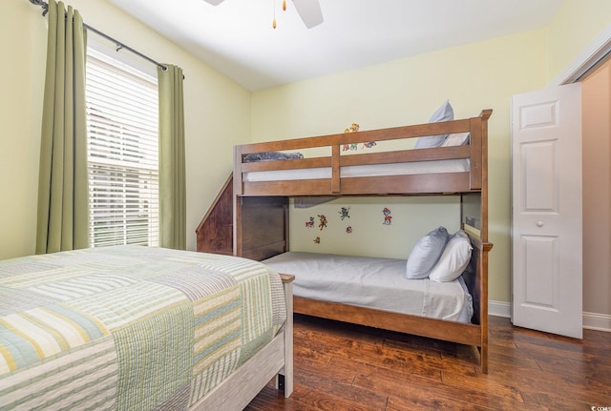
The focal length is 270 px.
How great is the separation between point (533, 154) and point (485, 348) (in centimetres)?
153

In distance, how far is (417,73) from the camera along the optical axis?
2691 millimetres

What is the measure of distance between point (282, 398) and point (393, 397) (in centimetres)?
57

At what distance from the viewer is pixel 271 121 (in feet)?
11.3

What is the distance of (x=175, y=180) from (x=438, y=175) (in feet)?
6.72

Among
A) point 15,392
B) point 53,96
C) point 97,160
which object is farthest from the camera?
point 97,160

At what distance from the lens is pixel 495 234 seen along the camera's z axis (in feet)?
7.98

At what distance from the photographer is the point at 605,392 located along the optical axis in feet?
4.61

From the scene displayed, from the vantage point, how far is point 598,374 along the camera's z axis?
61.2 inches

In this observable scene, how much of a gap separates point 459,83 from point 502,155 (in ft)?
2.55

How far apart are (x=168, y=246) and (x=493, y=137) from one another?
2973mm

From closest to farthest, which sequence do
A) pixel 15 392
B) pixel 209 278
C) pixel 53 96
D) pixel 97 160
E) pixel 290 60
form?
1. pixel 15 392
2. pixel 209 278
3. pixel 53 96
4. pixel 97 160
5. pixel 290 60

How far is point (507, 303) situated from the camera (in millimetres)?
2400

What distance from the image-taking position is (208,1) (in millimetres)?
1477

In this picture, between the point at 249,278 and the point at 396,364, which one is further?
the point at 396,364

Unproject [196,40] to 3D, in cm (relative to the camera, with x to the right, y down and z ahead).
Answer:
(-97, -147, 242)

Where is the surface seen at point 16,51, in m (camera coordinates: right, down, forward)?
(-1.65, -0.88, 1.56)

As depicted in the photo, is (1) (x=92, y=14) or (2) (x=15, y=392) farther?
(1) (x=92, y=14)

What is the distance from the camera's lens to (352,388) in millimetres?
1447

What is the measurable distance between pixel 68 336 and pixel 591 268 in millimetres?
3174

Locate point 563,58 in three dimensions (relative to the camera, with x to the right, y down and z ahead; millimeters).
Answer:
(1919, -1092, 2023)

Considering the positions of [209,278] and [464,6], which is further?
[464,6]

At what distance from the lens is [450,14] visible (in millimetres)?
2094
